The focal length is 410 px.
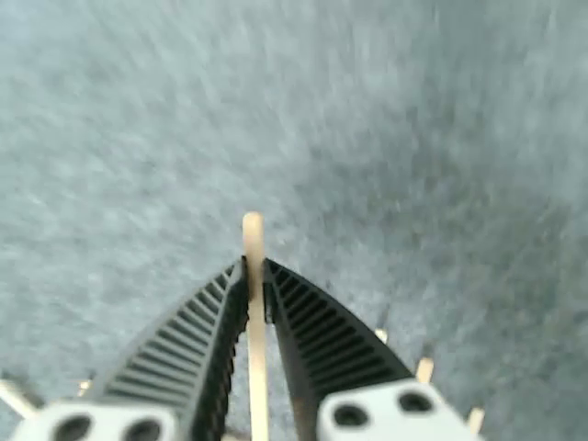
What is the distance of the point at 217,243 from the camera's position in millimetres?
200

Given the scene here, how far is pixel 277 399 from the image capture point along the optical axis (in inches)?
7.40

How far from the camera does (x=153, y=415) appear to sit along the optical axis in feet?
0.23

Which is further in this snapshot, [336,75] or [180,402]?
[336,75]

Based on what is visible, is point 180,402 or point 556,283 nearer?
point 180,402

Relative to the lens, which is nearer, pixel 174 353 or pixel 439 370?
pixel 174 353

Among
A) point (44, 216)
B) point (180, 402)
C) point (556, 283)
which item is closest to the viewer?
point (180, 402)

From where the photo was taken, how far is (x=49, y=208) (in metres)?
0.22

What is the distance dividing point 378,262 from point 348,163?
4.7 cm

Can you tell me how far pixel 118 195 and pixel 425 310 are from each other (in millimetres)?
158

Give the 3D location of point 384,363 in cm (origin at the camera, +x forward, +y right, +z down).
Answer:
(8.7, 1.9, 2.9)

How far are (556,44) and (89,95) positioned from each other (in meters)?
0.22

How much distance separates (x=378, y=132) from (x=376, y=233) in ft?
0.15

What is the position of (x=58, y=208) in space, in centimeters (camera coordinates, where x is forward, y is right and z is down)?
(21.6, -12.1, -0.8)

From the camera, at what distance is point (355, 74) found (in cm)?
19.0

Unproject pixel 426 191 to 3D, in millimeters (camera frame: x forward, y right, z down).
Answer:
(185, 60, -14)

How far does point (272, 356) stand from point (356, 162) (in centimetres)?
9.7

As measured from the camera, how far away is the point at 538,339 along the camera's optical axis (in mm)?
175

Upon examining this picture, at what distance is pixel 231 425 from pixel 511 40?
21.2cm

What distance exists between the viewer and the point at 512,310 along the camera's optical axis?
0.580 ft

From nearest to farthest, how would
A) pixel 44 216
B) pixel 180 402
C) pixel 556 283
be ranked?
pixel 180 402 → pixel 556 283 → pixel 44 216

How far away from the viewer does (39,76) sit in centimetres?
22.1

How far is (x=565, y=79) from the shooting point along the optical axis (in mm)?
177
